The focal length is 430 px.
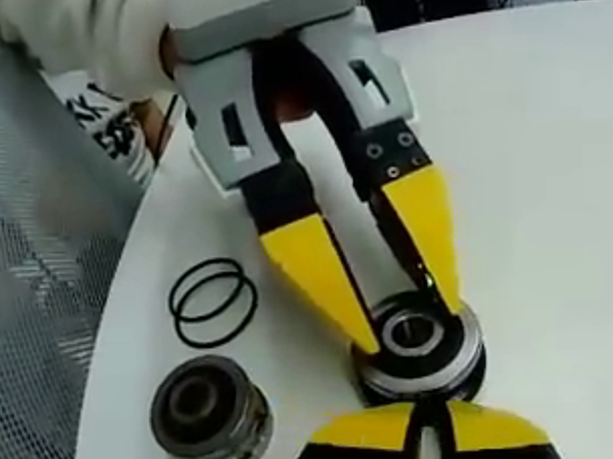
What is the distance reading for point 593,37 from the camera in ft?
1.182

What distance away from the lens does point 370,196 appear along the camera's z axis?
0.144m

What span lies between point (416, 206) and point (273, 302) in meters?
0.085

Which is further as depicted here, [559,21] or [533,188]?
[559,21]

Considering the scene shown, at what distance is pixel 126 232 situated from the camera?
1.051 ft

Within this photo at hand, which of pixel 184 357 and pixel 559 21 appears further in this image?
pixel 559 21

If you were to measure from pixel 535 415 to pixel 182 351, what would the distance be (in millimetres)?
143

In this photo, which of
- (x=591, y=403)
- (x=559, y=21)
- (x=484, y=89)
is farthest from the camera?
(x=559, y=21)

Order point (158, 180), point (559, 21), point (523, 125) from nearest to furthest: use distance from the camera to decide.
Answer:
point (523, 125)
point (158, 180)
point (559, 21)

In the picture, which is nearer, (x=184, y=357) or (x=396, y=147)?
(x=396, y=147)

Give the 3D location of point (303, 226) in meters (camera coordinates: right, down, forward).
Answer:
(-0.001, -0.001, 0.132)

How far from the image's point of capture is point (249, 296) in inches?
7.72

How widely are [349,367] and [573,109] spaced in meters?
0.232

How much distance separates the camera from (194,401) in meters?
0.132

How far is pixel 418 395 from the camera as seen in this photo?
4.52 inches

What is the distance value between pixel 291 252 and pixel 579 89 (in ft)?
0.898

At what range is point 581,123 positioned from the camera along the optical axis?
0.225m

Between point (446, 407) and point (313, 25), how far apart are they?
14.2 cm

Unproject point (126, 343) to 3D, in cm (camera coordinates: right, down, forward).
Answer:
(-9.3, 5.6, 19.6)

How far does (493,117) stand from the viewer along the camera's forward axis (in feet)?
0.857

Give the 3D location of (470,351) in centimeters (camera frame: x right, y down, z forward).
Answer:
(4.6, 3.7, 11.5)

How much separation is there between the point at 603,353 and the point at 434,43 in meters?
0.436

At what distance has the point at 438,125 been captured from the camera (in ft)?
0.894
